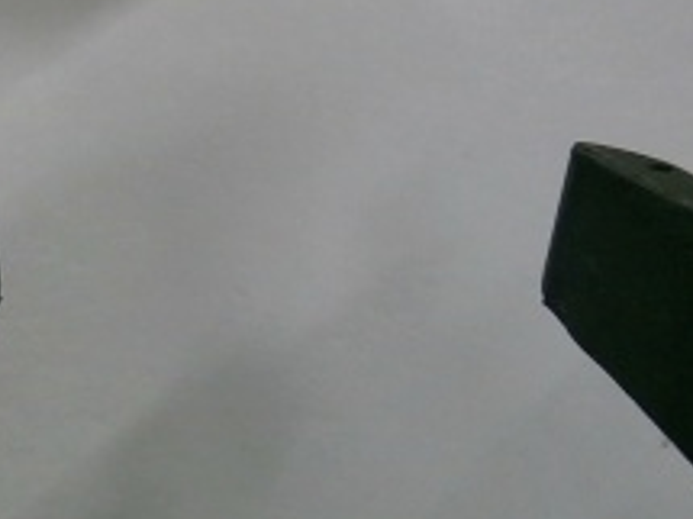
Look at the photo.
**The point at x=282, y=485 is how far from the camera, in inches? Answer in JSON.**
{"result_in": 5.3}

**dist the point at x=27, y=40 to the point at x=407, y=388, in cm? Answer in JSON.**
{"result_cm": 14.0}

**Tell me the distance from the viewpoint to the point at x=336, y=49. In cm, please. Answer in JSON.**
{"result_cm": 19.1}

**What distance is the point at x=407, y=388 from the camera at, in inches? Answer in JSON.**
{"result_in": 5.8}

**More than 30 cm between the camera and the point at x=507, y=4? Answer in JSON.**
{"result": false}

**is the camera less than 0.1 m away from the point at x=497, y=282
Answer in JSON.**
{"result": false}

